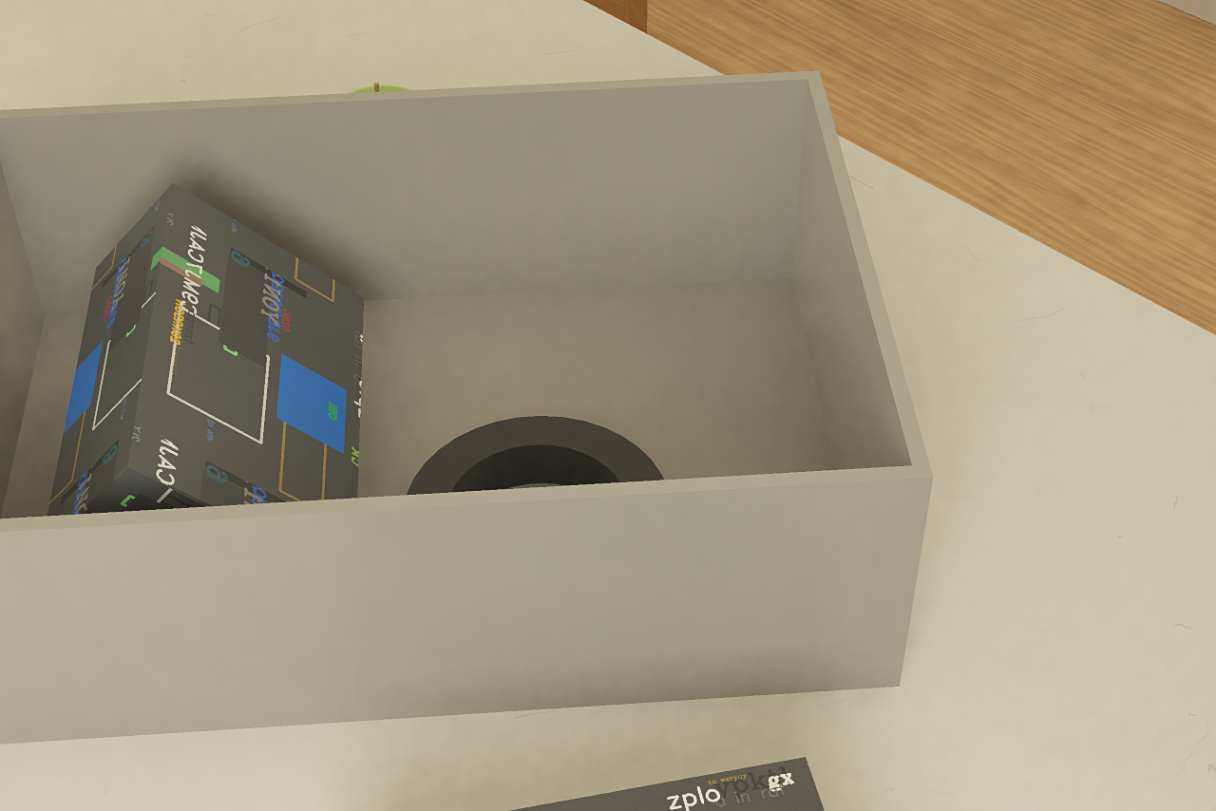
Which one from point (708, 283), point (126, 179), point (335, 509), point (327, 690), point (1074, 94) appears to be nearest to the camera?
point (335, 509)

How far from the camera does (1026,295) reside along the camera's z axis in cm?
91.9

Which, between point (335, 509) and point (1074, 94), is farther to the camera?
point (1074, 94)

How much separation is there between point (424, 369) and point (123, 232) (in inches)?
6.11

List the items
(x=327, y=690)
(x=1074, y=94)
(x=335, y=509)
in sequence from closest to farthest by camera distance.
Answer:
(x=335, y=509) → (x=327, y=690) → (x=1074, y=94)

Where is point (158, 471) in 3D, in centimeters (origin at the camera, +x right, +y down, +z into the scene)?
(-16.5, 2.4, 68.3)

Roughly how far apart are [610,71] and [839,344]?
0.326 m

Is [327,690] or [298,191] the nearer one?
[327,690]

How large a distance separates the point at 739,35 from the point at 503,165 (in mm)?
1797

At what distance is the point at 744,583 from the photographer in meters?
0.694

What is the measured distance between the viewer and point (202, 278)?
0.772 metres

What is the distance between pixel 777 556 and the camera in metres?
0.685

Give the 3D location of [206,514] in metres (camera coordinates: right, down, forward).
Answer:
(-0.141, 0.038, 0.651)

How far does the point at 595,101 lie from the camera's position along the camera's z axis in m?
0.845

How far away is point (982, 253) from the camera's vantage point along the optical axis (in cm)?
94.4

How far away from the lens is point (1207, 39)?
258.5 cm

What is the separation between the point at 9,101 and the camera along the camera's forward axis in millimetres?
1048

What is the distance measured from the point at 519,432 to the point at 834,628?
175mm

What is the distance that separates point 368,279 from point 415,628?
25.8cm

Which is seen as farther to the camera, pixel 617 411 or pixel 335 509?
pixel 617 411

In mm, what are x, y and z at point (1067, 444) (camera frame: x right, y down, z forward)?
(208, 18, 843)

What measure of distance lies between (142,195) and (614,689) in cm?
32.9

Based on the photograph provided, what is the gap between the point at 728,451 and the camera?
837 mm
